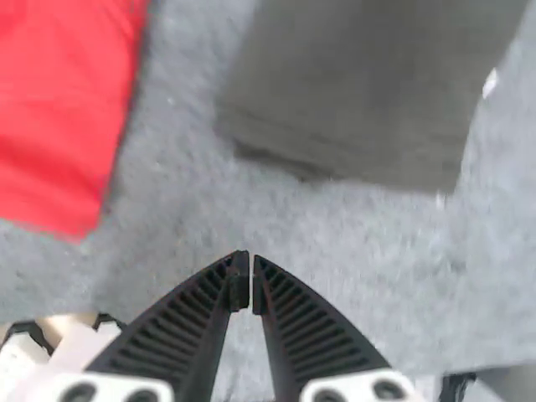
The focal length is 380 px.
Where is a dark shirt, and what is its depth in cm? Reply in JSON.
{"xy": [368, 84], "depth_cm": 23.0}
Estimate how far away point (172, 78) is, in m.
0.231
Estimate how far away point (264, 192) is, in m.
0.258
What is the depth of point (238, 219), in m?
0.259
